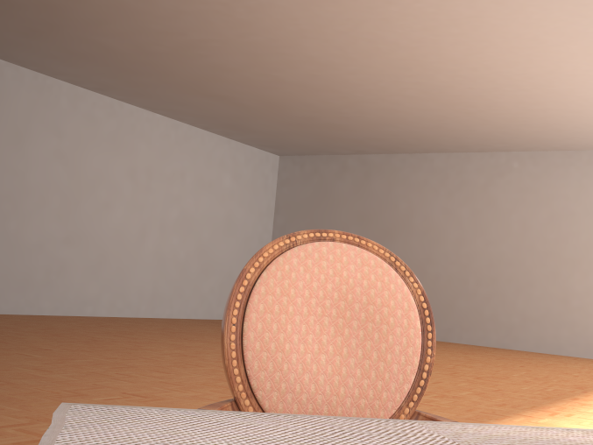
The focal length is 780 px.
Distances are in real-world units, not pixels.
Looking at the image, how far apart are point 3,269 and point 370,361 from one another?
12270mm

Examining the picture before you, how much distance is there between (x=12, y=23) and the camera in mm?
10632

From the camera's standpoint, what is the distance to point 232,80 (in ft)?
40.7

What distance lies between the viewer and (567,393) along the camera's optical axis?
25.5 ft

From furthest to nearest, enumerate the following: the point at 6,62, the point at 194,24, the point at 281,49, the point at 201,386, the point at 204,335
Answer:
the point at 6,62 > the point at 204,335 > the point at 281,49 > the point at 194,24 > the point at 201,386

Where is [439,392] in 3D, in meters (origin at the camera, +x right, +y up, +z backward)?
(1.30, -1.54, -6.96)

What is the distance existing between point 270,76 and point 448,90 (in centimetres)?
271

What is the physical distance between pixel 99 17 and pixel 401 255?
894 cm

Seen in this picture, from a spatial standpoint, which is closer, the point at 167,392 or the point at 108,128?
the point at 167,392

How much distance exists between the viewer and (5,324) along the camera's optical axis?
10.5m

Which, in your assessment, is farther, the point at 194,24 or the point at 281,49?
the point at 281,49

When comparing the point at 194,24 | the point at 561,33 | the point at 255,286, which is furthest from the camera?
the point at 194,24

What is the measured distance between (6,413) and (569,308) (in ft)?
41.3

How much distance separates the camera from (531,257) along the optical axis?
603 inches

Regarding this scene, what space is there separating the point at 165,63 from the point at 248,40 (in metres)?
1.97

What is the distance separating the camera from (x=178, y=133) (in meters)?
16.0

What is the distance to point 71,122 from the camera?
13716 millimetres

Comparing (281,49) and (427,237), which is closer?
(281,49)

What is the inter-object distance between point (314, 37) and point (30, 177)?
5.75 metres

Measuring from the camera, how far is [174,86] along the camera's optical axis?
13158 millimetres

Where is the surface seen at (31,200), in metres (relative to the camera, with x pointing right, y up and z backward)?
(-4.38, 0.36, -13.04)

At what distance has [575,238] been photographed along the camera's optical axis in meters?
14.9

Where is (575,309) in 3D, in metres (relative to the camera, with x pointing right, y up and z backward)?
(5.38, -1.67, -14.72)
